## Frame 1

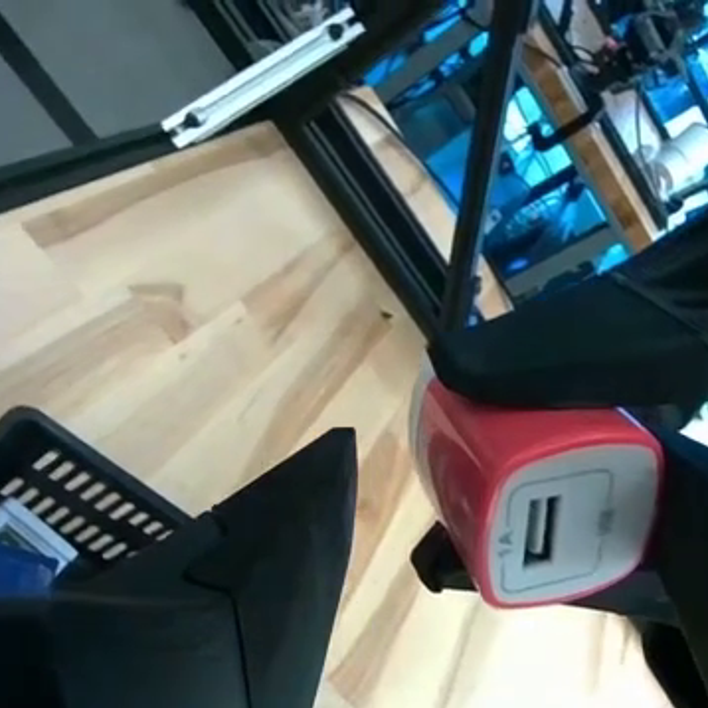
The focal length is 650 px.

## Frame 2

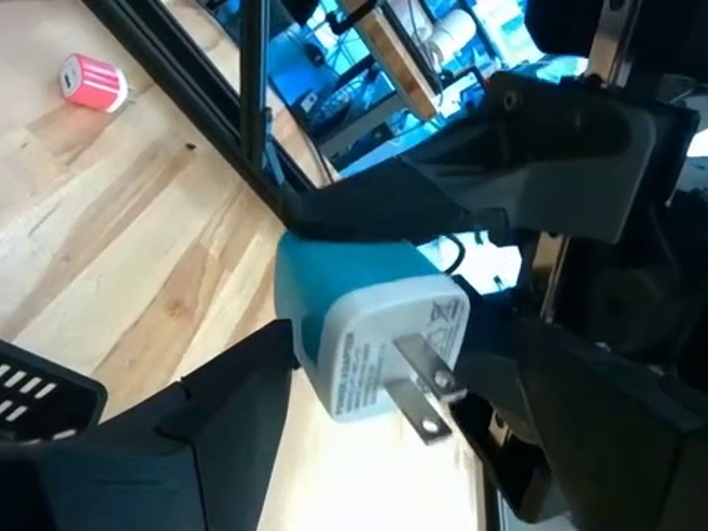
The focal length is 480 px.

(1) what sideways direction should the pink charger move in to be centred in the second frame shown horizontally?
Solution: right
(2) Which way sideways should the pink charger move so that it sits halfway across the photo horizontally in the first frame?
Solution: left
